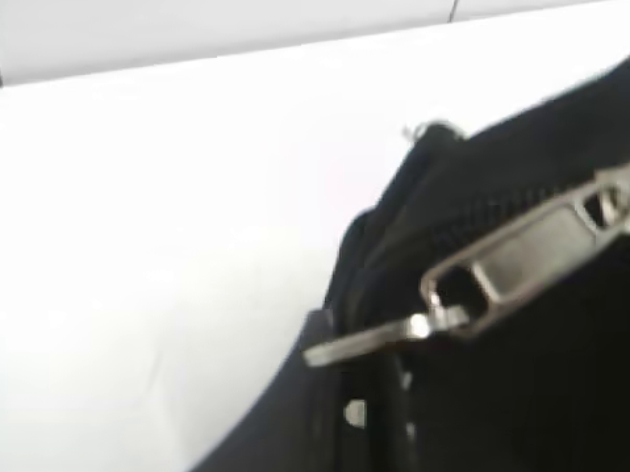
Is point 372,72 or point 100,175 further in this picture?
point 372,72

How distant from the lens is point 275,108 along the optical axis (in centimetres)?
44.5

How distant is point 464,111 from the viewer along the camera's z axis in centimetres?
47.1

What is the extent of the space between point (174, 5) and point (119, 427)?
0.29 meters

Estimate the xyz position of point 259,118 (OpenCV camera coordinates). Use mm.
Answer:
(-37, -79, 434)

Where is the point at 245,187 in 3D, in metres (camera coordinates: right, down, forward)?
(-0.041, -0.029, 0.384)

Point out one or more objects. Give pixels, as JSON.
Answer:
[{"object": "silver slider", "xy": [554, 237]}]

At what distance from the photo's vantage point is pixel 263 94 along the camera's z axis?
45.4 centimetres

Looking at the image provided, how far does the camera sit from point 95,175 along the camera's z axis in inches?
14.72

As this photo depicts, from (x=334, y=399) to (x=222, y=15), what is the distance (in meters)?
0.43

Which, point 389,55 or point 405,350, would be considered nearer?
point 405,350

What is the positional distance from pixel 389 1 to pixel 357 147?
7.14 inches

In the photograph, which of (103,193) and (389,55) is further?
(389,55)

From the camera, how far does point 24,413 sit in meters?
0.27

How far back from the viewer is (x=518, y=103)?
48.7cm

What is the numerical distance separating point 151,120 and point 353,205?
0.469ft

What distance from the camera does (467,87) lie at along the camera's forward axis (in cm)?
49.5

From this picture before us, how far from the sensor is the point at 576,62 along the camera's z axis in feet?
1.79
